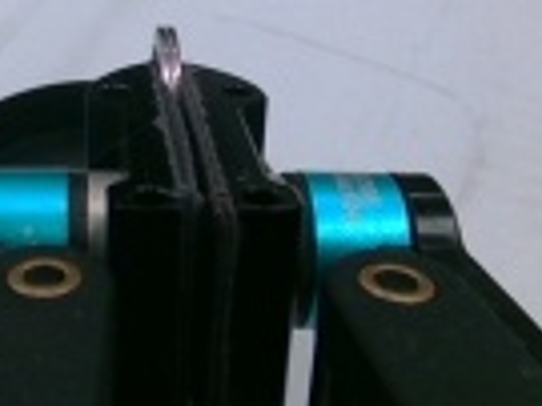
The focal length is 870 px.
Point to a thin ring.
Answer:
(166, 62)

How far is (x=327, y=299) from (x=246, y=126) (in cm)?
3.1

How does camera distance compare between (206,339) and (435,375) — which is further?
(206,339)

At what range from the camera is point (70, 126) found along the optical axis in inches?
14.33

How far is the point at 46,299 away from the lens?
68 mm

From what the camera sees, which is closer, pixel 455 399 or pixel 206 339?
pixel 455 399

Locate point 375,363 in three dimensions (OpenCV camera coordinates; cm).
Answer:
(0.7, 1.1, 6.8)

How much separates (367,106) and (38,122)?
0.473ft

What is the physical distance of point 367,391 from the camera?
0.070m

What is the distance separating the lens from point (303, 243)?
0.087m

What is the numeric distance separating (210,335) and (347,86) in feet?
1.064

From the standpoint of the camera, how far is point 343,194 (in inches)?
3.57

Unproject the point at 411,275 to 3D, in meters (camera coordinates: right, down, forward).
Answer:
(0.011, 0.006, 0.078)

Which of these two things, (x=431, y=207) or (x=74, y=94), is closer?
(x=431, y=207)

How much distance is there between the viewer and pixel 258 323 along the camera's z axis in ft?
0.287

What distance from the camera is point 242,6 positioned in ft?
1.407

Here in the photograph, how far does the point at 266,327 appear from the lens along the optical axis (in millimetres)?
88

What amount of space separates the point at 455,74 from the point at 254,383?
1.117ft
